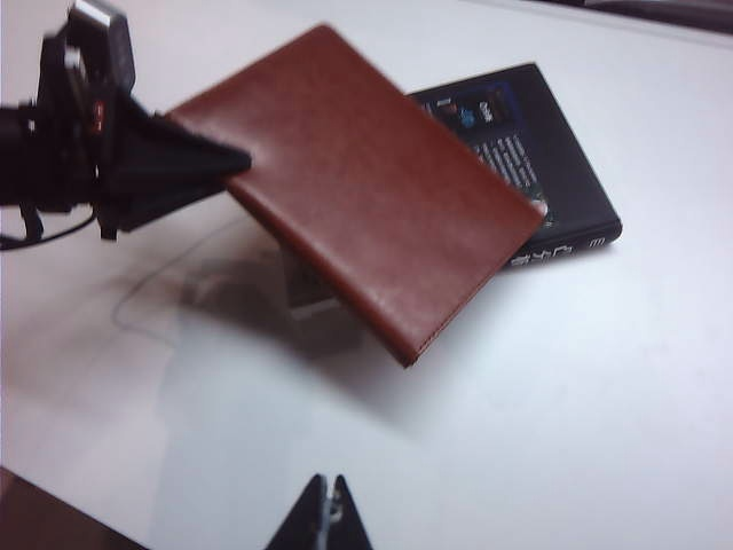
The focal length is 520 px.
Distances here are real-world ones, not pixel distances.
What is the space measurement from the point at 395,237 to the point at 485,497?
0.173 m

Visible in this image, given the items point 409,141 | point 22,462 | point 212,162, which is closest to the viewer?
point 212,162

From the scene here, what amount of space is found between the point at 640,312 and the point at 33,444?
17.51 inches

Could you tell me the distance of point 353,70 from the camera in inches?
14.51

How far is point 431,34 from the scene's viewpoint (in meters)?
0.514

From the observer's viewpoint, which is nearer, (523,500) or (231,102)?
(523,500)

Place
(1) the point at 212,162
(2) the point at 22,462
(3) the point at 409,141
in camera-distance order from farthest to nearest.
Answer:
(2) the point at 22,462, (3) the point at 409,141, (1) the point at 212,162

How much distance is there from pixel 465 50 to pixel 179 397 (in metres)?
0.398

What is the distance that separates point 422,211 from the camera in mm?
327

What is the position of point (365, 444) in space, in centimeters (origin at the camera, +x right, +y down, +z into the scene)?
(-0.5, 11.5, 35.1)

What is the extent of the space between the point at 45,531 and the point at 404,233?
1196 mm

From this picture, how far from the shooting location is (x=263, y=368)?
1.255ft

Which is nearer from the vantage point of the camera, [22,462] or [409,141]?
[409,141]

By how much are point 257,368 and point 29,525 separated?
1.076 m

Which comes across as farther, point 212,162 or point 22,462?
point 22,462

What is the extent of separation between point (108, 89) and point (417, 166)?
184 mm

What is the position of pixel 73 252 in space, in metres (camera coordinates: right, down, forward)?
(-0.256, -0.018, 0.447)

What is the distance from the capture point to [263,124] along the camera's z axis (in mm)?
350

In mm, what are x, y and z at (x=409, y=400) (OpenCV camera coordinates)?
(25, 88, 361)

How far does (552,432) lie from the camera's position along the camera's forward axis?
1.119ft

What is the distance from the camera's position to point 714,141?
42.5 centimetres

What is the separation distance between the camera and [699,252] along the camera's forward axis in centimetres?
38.4

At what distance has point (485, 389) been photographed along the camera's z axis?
35.8 centimetres
